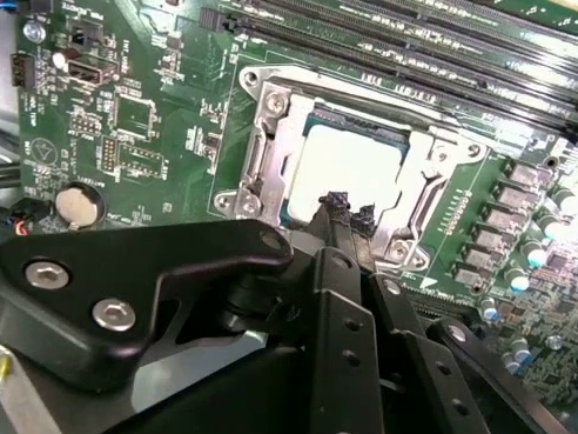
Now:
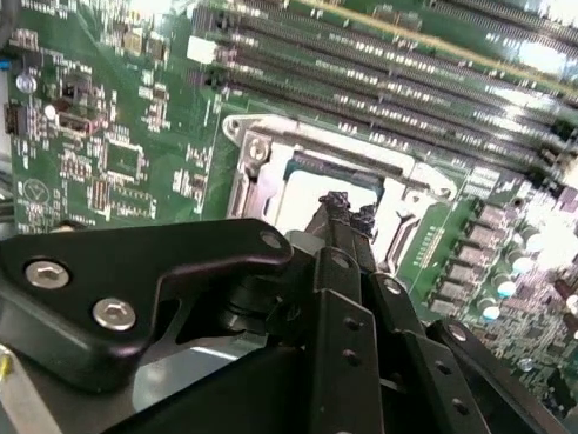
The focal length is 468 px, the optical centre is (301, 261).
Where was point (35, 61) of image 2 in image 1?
[44, 6]
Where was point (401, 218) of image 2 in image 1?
[426, 178]
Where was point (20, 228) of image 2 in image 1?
[27, 192]
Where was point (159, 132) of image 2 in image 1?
[172, 85]
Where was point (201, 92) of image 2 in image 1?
[217, 40]
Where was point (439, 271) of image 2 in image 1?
[465, 238]
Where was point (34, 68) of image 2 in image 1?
[43, 15]
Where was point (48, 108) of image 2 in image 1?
[57, 57]
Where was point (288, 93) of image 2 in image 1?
[309, 40]
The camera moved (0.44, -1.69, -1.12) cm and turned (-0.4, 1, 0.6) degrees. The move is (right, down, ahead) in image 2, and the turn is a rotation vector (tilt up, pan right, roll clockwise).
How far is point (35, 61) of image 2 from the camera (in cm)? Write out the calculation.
Match in image 1: (44, 6)
Lens distortion: small
With the camera's turn undone = (44, 6) rotated by (0.4, -1, -0.6) degrees = (30, 2)
Parallax in y = 2 - 61 = -59 px
Pixels from centre = 2 - 261 = -259 px
Depth = (focal length * move down - pixels from centre * move ahead) / parallax = (468 * (-1.69) - (-259) * (-1.12)) / (-59) = (-790.92 - 290.08) / (-59) = -1081 / (-59) = 18.3 cm
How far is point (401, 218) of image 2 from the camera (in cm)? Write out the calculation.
Match in image 1: (426, 178)
Lens distortion: small
With the camera's turn undone = (426, 178) rotated by (0.4, -1, -0.6) degrees = (417, 174)
Parallax in y = 174 - 218 = -44 px
Pixels from centre = 174 - 261 = -87 px
Depth = (focal length * move down - pixels from centre * move ahead) / parallax = (468 * (-1.69) - (-87) * (-1.12)) / (-44) = (-790.92 - 97.44) / (-44) = -888.36 / (-44) = 20.2 cm
